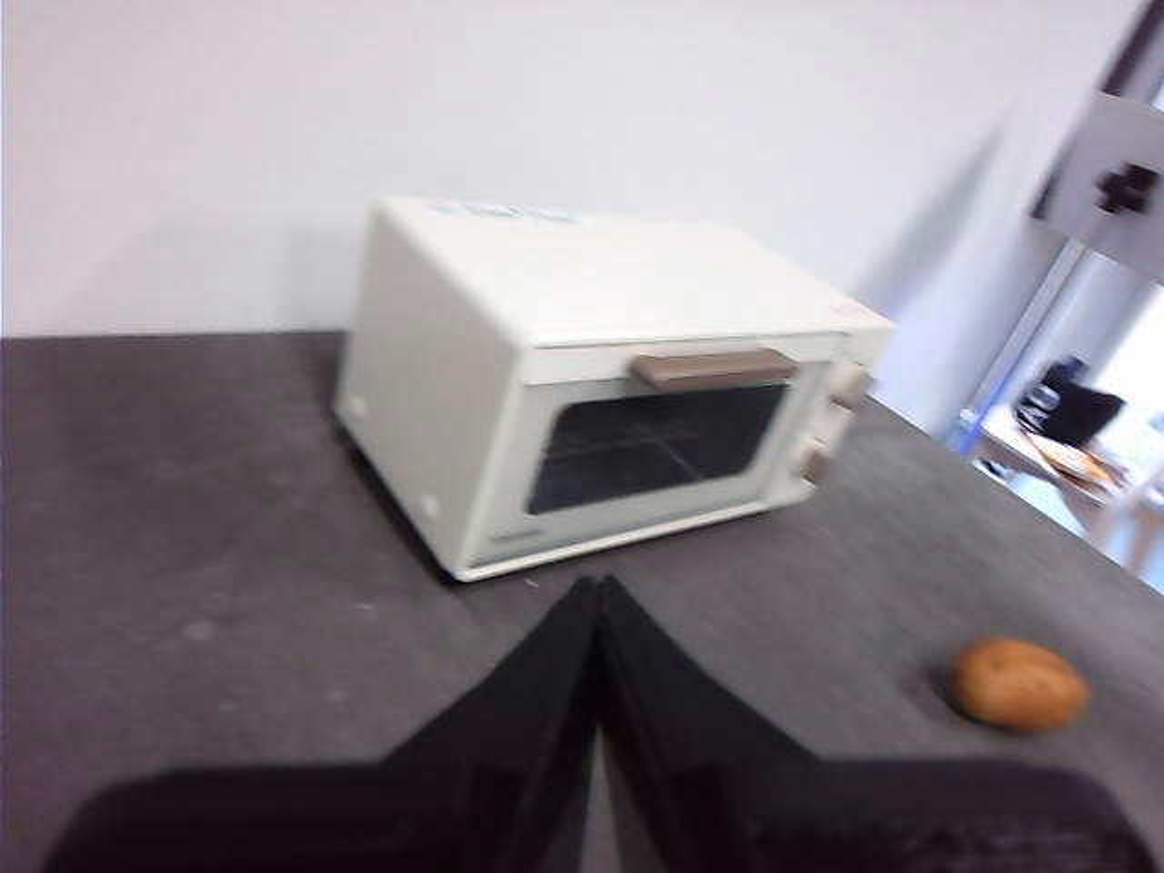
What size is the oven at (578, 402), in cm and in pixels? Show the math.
Actual size ~ 41.5 cm
Edges: (338, 381), (849, 427)
Size in pixels = sqrt((849 - 338)**2 + (427 - 381)**2) = 513 px
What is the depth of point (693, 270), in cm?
62.2
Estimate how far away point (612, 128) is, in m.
0.871
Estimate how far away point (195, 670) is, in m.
0.448
